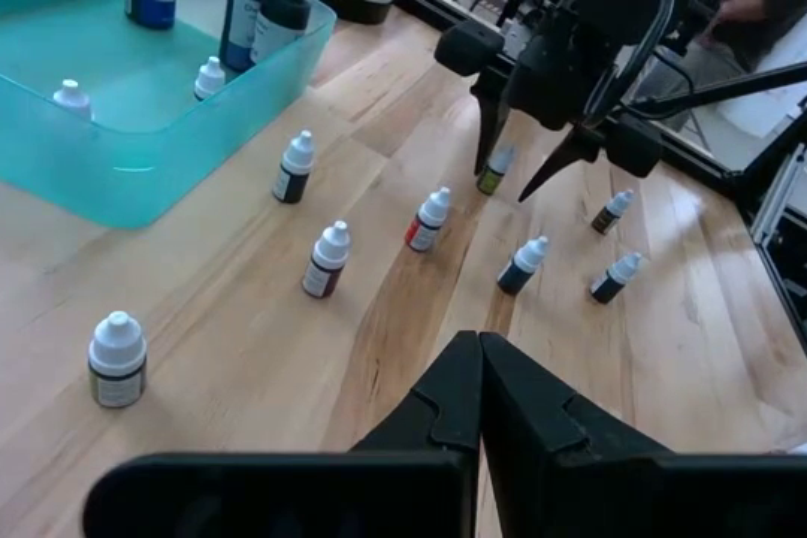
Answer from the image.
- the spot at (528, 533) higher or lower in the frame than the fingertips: lower
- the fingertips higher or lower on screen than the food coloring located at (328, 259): lower
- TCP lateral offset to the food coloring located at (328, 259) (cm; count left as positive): 7
